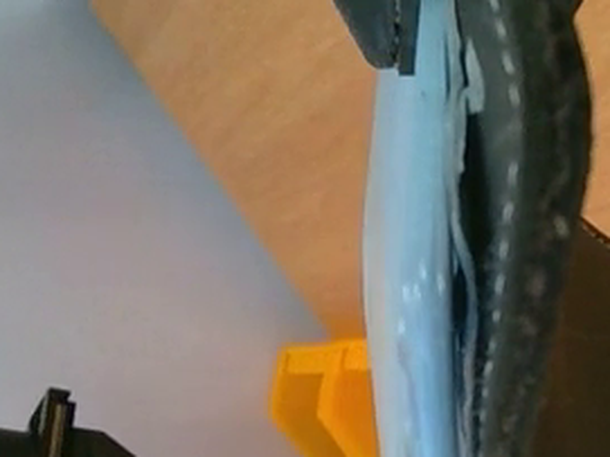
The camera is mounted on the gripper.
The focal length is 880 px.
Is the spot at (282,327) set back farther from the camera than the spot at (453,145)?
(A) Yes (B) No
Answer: A
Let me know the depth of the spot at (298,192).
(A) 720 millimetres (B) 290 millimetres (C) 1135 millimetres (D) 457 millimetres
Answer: A
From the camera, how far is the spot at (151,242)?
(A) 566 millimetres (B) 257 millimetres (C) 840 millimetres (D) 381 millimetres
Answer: C
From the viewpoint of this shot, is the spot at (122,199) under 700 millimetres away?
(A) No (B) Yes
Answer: A
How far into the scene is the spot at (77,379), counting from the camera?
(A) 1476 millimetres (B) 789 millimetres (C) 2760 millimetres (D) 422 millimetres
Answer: B
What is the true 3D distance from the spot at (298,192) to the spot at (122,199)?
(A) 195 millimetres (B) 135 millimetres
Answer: A
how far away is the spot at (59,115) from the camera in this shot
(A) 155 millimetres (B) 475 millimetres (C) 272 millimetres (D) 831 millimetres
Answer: D
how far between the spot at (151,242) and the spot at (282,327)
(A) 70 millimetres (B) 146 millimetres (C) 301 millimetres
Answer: B
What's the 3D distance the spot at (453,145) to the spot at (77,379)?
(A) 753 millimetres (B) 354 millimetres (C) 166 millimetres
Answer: A
